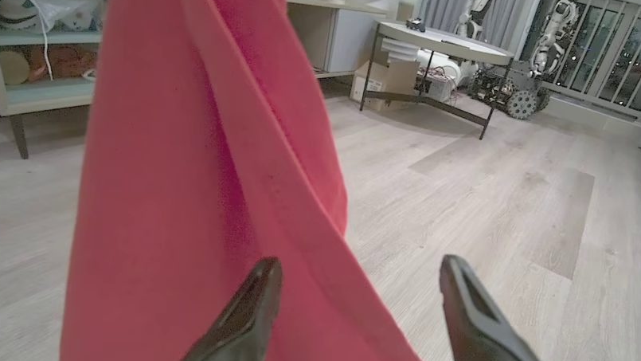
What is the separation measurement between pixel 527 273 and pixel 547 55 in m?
2.462

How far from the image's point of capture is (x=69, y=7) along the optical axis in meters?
1.375

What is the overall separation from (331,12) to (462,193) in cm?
124.2

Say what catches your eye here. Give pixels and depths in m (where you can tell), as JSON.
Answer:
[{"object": "garment", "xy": [205, 158]}, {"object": "shelf cabinet", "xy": [7, 40], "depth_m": 1.266}]

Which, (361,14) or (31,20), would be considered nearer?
(31,20)

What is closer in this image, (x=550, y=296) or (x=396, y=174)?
(x=550, y=296)

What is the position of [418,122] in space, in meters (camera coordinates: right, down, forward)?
(0.597, -0.349, 2.393)

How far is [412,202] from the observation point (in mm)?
1452

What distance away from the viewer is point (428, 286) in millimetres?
1027

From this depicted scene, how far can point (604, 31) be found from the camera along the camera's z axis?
10.814 ft

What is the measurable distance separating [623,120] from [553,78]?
2.313 feet

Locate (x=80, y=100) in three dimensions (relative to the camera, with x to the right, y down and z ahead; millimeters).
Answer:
(-777, -259, 1377)

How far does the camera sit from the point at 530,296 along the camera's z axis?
1.061 m

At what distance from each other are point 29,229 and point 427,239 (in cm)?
107.5

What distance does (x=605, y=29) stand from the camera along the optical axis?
3.293 m

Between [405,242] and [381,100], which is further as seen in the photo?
[381,100]

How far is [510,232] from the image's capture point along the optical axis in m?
1.366

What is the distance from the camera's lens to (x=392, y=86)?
2.432 meters
